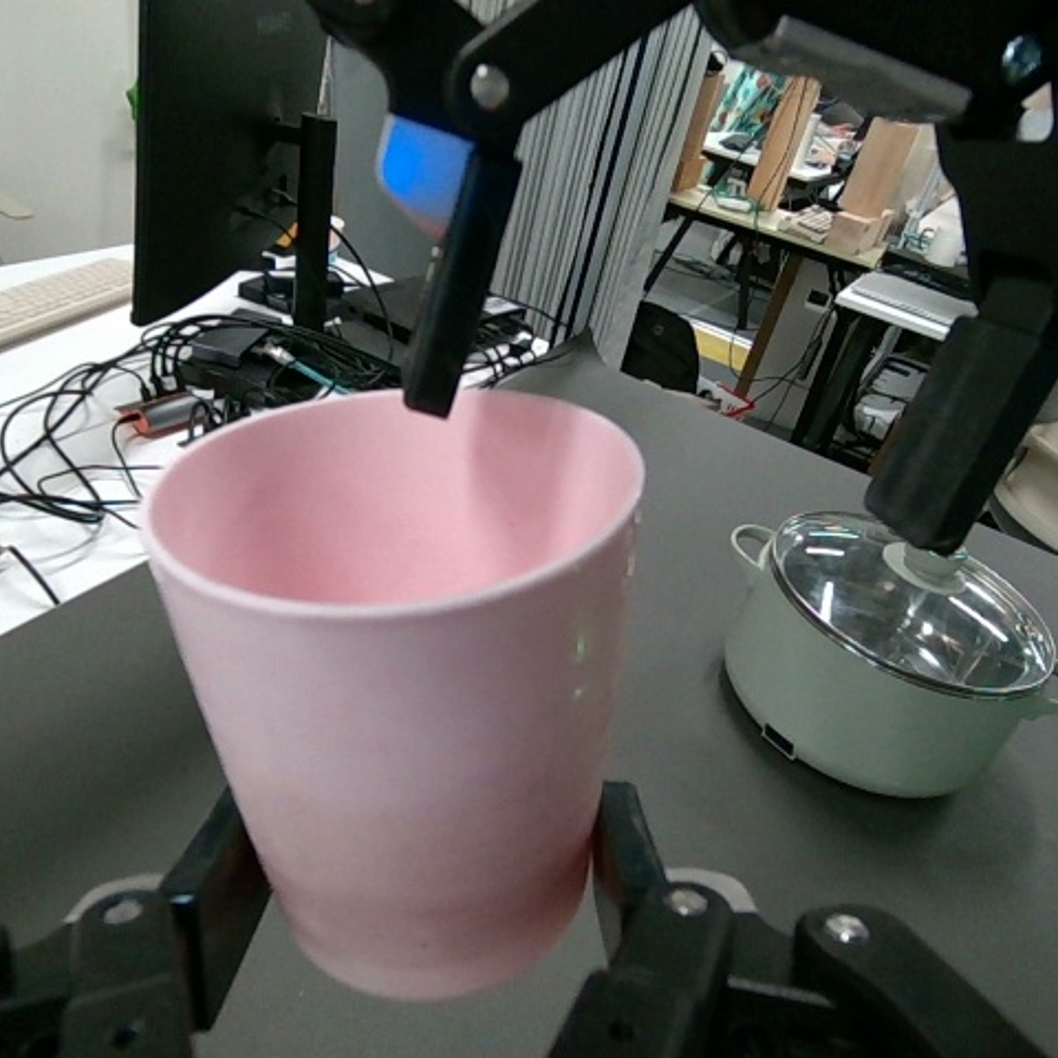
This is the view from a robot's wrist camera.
Prompt: Let me know the length of the cup at (x=393, y=583). A rough figure will do. Tell me briefly.
Response: About 9 cm, I think.

Prompt: gripper aperture needed for the cup at (x=393, y=583)? A rough figure will do. Tell me briefly.
Response: I'd put it at 6 cm.

